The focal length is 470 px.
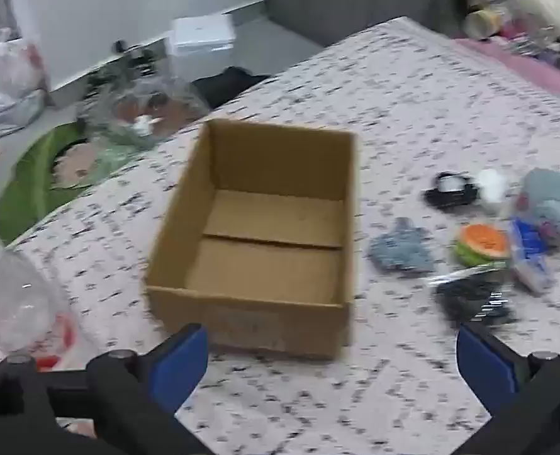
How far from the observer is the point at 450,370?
15.00 inches

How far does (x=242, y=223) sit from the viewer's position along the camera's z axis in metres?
0.497

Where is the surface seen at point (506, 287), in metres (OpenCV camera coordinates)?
(0.226, 0.062, 0.430)

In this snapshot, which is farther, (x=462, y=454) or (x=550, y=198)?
(x=550, y=198)

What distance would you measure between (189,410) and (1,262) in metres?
0.202

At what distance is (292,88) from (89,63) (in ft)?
3.441

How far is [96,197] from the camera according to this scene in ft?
1.678

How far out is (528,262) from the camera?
0.407m

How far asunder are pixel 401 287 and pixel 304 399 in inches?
5.81

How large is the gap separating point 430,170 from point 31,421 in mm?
549

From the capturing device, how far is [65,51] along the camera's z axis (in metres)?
1.312

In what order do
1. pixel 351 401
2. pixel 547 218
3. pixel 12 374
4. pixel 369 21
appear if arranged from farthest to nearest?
pixel 369 21 → pixel 547 218 → pixel 351 401 → pixel 12 374

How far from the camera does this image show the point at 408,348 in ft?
1.313

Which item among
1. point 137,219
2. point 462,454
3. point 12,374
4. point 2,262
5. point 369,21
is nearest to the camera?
point 462,454

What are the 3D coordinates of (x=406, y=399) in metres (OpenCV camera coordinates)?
(0.105, 0.146, 0.369)

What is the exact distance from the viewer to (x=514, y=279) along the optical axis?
434mm

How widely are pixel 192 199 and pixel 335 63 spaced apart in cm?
37.5

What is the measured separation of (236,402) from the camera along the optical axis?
376 millimetres

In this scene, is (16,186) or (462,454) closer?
(462,454)

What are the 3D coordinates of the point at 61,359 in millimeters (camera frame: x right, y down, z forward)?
(-162, 95, 309)

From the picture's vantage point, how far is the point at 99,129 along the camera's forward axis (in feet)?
4.014

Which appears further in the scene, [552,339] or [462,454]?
[552,339]

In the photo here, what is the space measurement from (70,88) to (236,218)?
1162 mm
